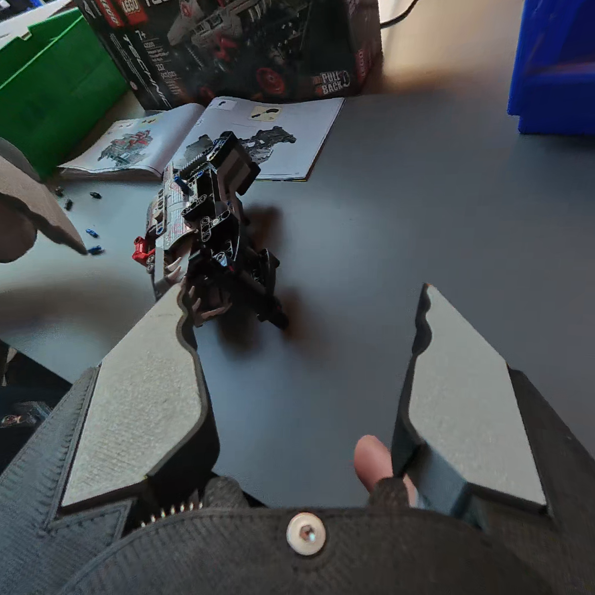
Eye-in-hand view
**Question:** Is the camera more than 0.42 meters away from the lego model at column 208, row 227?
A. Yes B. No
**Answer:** B

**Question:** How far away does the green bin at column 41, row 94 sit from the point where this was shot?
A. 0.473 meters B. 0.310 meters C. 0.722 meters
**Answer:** A

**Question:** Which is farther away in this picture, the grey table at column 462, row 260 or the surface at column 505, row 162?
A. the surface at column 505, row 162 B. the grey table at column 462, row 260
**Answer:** A

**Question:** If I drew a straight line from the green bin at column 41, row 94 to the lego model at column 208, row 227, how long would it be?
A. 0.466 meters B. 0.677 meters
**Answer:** A

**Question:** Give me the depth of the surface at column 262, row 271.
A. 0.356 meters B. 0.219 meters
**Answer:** B

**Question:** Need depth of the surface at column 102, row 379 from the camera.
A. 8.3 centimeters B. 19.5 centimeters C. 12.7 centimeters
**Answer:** A

